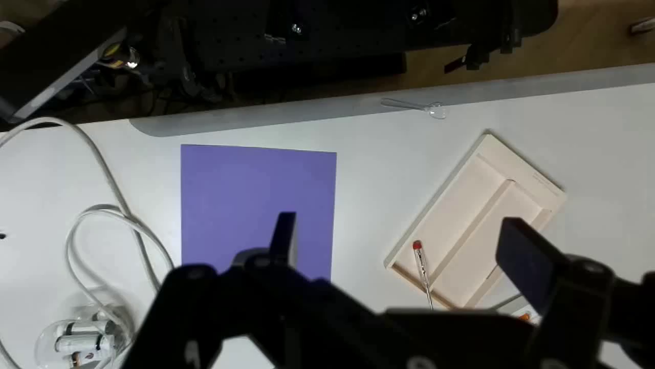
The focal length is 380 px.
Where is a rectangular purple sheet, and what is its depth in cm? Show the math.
Position in the image: (246, 183)
Edges: (181, 207), (333, 215)
Size in pixels = sqrt((333 - 181)^2 + (215 - 207)^2) = 152 px
True size ≈ 25.9 cm
Distance = focal length * true size / size in pixels = 380 * 25.9 / 152 = 64.8 cm
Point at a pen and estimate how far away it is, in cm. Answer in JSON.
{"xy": [417, 245], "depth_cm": 67.3}
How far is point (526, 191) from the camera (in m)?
0.680
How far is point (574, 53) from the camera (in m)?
1.389
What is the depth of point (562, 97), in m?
0.660
